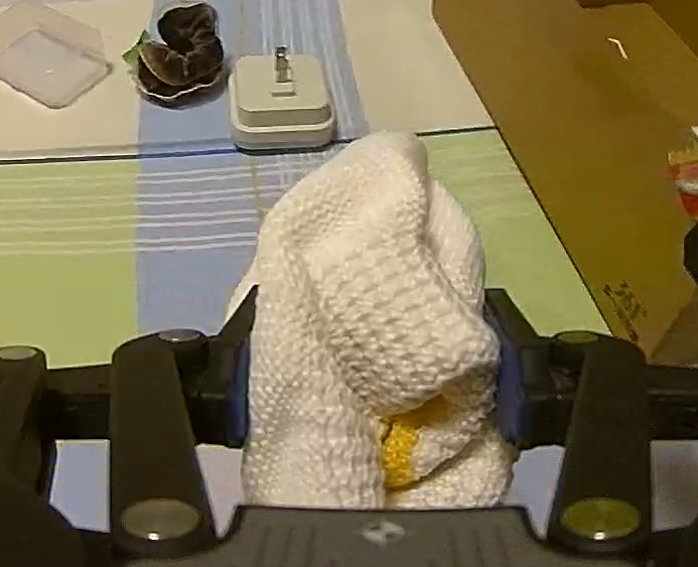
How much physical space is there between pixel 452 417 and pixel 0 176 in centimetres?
38.7

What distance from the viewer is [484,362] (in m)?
0.12

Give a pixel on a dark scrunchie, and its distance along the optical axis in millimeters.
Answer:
(181, 56), 461 millimeters

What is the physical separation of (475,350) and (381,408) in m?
0.02

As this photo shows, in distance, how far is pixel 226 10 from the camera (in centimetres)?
54.3

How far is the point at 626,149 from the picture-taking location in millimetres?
339

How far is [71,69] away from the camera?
0.49 metres

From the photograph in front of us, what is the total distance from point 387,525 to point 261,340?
55mm

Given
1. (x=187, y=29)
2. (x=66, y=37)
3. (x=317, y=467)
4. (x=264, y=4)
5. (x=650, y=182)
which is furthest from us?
(x=264, y=4)

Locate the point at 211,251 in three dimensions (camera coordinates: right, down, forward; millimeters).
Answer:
(-76, -17, 410)

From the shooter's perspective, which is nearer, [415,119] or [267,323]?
[267,323]

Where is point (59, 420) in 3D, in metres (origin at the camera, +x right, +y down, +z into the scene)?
(-0.040, 0.020, 0.099)

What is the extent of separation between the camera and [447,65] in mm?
525

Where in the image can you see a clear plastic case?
[45, 56]

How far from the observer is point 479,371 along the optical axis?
120 millimetres

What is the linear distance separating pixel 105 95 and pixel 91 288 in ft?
0.52

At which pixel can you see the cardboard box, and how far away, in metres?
[564, 77], 0.381 metres

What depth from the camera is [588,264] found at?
0.40 meters

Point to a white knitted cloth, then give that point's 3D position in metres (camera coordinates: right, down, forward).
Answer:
(378, 298), at (0.005, 0.002, 0.120)

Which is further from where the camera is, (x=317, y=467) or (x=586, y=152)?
(x=586, y=152)

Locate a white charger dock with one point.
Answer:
(282, 107)

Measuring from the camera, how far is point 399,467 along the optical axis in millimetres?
125
